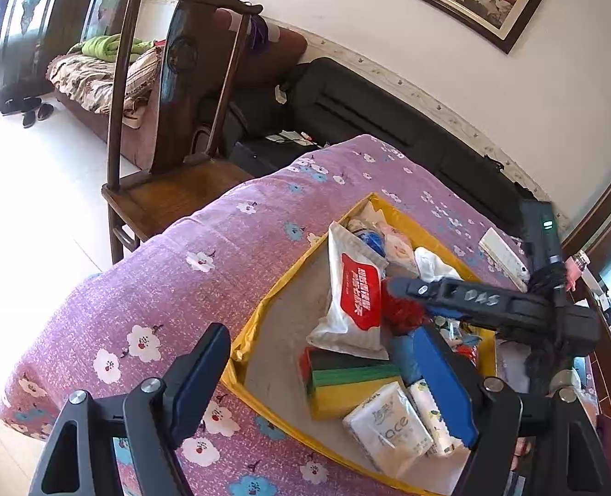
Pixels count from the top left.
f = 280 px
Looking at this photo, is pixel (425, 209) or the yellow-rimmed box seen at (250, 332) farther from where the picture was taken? pixel (425, 209)
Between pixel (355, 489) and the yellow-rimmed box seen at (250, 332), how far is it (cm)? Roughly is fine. roughly 13 cm
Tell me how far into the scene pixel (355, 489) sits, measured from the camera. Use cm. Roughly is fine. roughly 14 cm
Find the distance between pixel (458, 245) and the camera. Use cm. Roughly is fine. roughly 52 cm
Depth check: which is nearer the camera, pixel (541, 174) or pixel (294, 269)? pixel (294, 269)
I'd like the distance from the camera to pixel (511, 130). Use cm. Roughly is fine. roughly 137 cm
